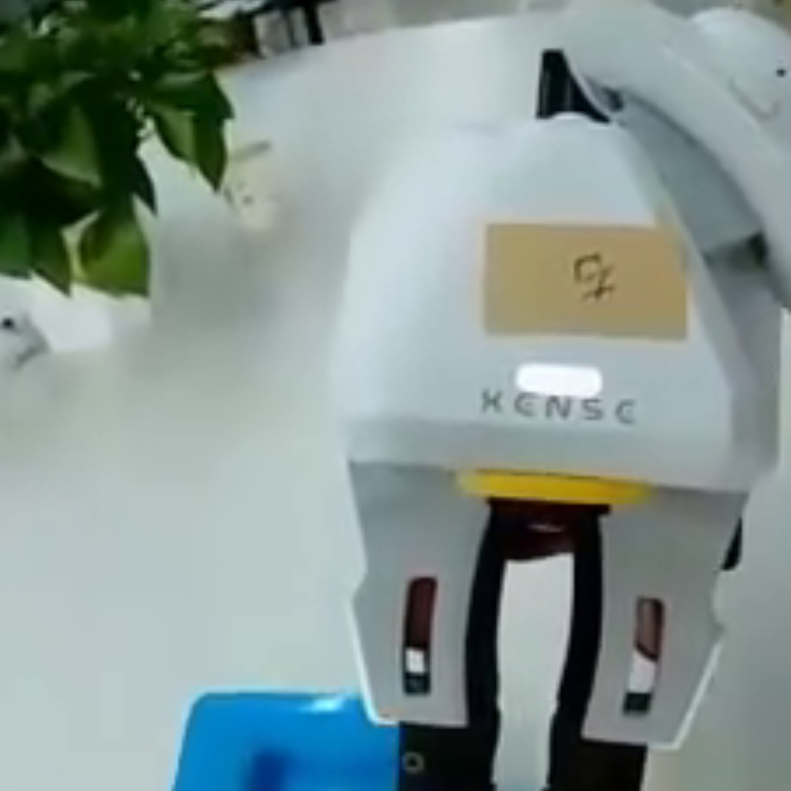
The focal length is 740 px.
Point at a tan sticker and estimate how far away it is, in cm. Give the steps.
Position in the image: (554, 278)
Opposite edges: (484, 281), (684, 281)
Size in the image = 684 - 484 = 200 px
Physical size ~ 2.5 cm
Depth = focal length * physical size / size in the image = 740 * 2.5 / 200 = 9.2 cm
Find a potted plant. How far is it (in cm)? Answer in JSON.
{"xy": [12, 173], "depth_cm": 40.8}
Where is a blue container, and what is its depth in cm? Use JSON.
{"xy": [285, 775], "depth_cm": 31.3}
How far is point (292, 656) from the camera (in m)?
0.360
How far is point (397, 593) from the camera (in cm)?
16.3
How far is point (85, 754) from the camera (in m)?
0.327
